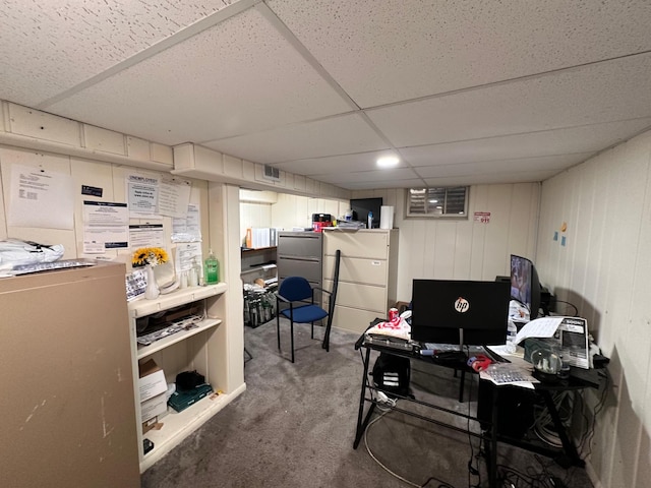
the cardboard box near (151, 380)/the drop ceiling tile near (210, 86) farther from lens: The cardboard box.
larger of pair the drop ceiling tile near (210, 86) and the widescreen monitor near (460, 312): The drop ceiling tile.
the cardboard box near (151, 380) → the widescreen monitor near (460, 312) length: 1.89 m.
